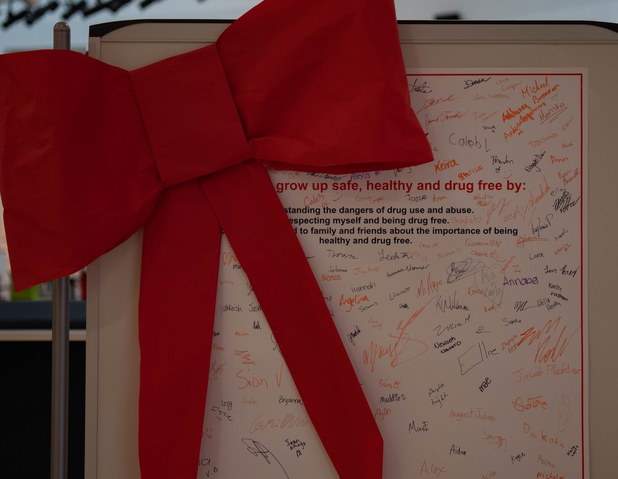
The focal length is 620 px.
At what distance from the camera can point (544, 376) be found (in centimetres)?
144

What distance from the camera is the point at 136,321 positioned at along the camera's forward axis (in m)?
1.49

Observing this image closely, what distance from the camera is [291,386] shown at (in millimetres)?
1453

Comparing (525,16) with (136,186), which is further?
(525,16)

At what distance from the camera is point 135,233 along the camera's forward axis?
4.93 feet

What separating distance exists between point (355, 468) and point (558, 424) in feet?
1.64

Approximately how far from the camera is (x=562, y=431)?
1.44 m

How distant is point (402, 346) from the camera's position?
1452 mm

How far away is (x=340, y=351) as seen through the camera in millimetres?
1407

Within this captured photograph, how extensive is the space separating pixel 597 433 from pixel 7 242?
1421mm

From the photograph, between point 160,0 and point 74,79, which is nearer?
point 74,79

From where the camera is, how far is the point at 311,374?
1415 mm

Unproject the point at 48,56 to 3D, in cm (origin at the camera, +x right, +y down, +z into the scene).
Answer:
(-55, -39, 139)

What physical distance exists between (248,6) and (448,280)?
11673 mm

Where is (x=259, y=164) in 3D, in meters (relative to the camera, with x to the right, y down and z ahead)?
(-0.11, -0.17, 1.45)

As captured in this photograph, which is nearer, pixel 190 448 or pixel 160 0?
pixel 190 448

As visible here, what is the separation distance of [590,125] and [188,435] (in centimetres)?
119

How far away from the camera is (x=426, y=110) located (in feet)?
4.81

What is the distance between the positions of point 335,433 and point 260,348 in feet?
0.86

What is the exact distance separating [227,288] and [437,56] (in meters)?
0.74

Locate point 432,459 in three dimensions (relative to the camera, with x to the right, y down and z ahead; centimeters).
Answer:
(29, 53, 145)
